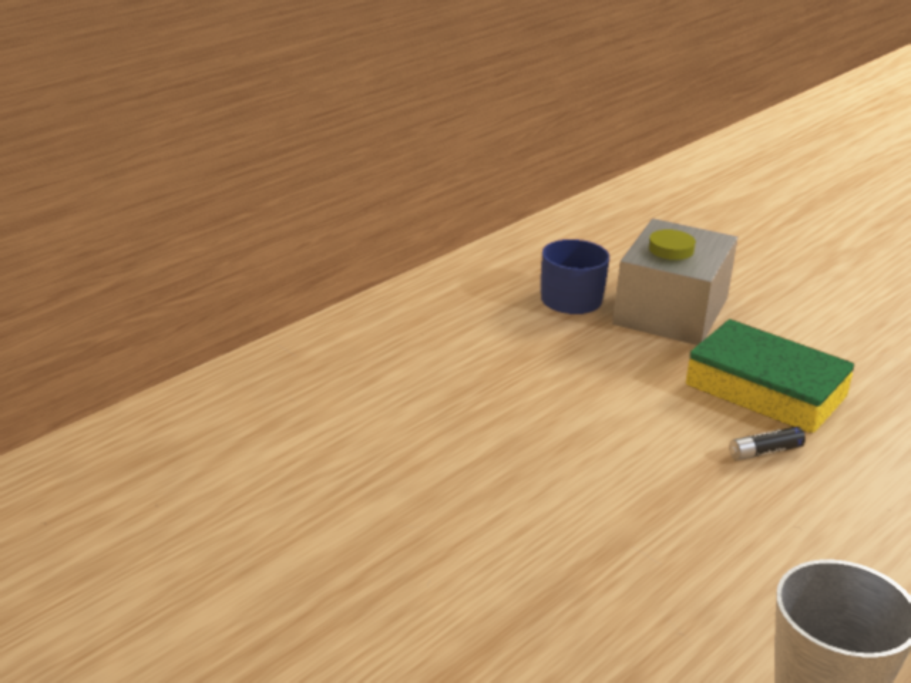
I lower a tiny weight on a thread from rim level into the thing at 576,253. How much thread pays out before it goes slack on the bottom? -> 37 millimeters
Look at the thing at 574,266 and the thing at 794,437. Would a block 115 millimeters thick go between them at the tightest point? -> yes
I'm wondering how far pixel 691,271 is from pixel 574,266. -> 114 millimeters
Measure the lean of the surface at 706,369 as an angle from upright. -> 1°
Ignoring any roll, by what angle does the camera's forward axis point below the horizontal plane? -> 31°
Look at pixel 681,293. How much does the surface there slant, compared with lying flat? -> 90°
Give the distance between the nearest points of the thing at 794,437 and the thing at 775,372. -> 13 millimeters
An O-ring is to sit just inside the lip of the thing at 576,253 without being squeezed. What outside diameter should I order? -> 49 millimeters
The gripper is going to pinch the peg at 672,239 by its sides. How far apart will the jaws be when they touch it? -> 35 millimeters
